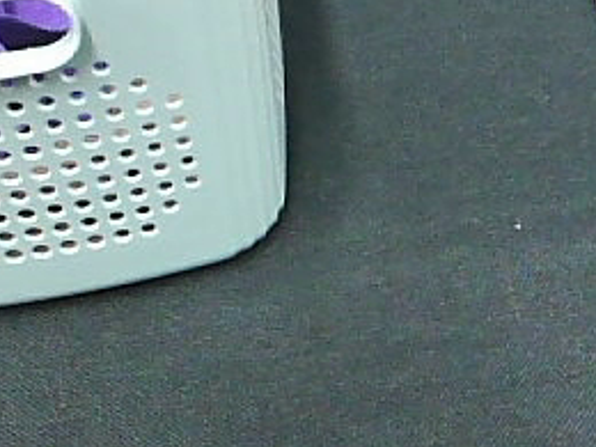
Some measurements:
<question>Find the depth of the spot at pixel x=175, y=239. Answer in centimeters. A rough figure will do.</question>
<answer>I'd say 46 centimeters.</answer>
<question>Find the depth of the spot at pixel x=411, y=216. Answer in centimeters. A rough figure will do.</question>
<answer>I'd say 50 centimeters.</answer>
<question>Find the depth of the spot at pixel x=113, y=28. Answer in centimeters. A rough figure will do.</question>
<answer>I'd say 38 centimeters.</answer>
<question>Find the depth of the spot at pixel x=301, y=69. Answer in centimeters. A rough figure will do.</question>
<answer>I'd say 57 centimeters.</answer>
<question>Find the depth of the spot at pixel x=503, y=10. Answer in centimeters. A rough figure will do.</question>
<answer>I'd say 59 centimeters.</answer>
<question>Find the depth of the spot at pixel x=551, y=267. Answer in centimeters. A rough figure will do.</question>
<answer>I'd say 47 centimeters.</answer>
